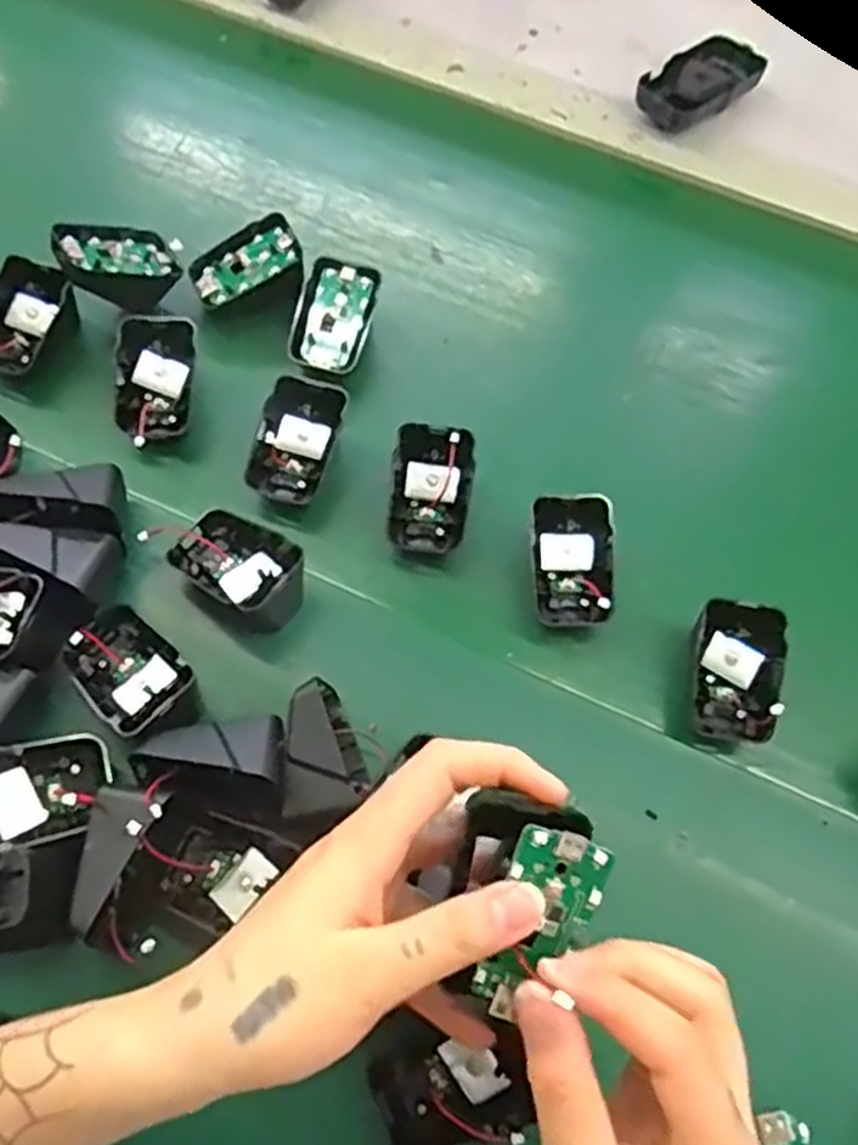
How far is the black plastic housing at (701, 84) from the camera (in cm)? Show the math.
Opposite edges: (648, 118), (754, 50)
True size: about 9.5 cm
Apparent size = sqrt((754 - 648)^2 + (118 - 50)^2) = 126 px
Focal length: about 860 px
Depth = focal length * true size / apparent size = 860 * 9.5 / 126 = 64.8 cm
